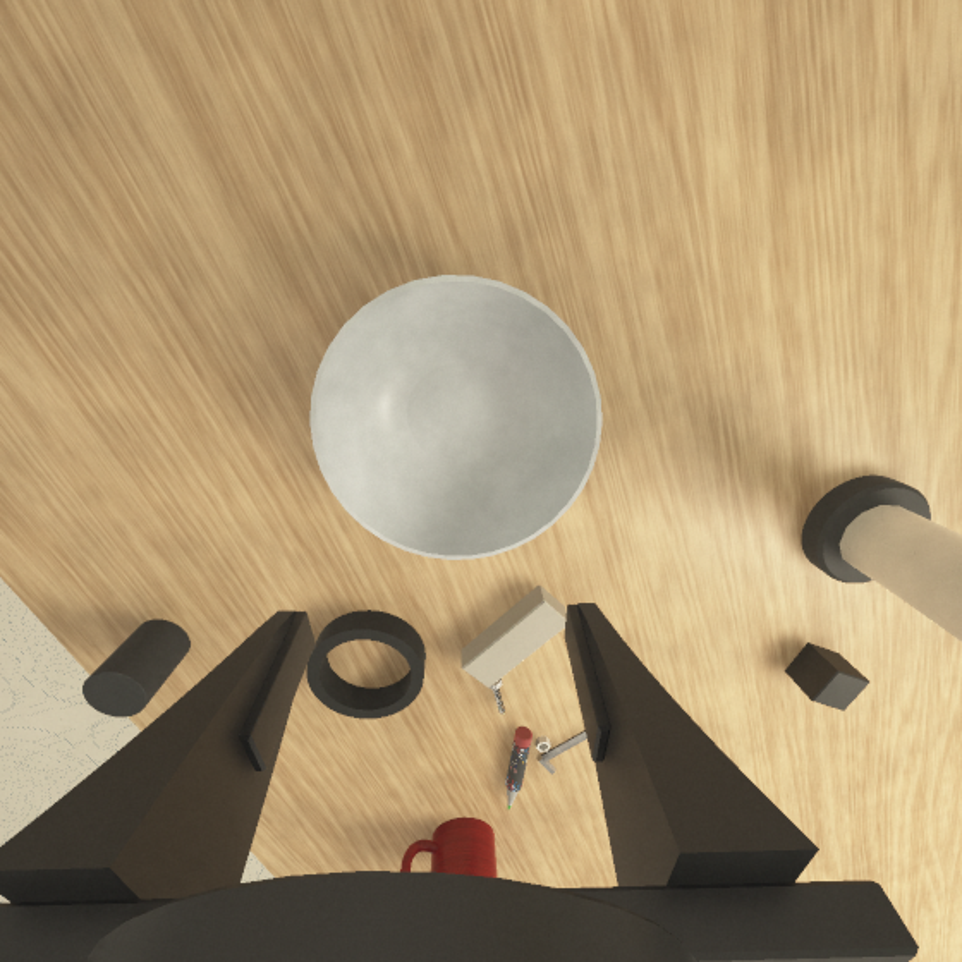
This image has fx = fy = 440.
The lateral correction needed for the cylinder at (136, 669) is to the left.
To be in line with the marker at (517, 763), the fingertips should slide 4.7 centimetres to the right.
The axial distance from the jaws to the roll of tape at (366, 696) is 18.4 centimetres.
